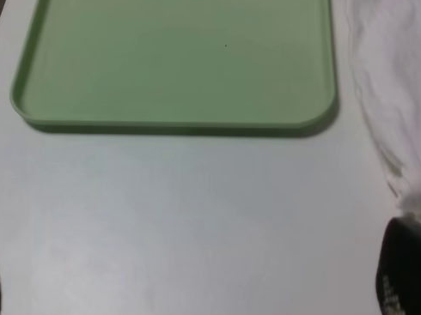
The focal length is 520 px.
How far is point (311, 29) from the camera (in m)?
0.425
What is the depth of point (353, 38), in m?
0.400
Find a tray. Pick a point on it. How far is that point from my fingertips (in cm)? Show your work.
Where the fingertips would meet: pixel (183, 264), depth ≈ 12.4 cm
Tray: pixel (180, 23), depth ≈ 44.7 cm
Ahead = object depth − fingertip depth = 44.7 − 12.4 = 32.3 cm
Right of the fingertips ≈ 0.6 cm
Down from the fingertips ≈ -12.8 cm
Straight-line distance = √(ahead² + right² + down²) = √(32.3² + 0.6² + (-12.8)²) = 34.7 cm
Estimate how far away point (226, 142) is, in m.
0.385
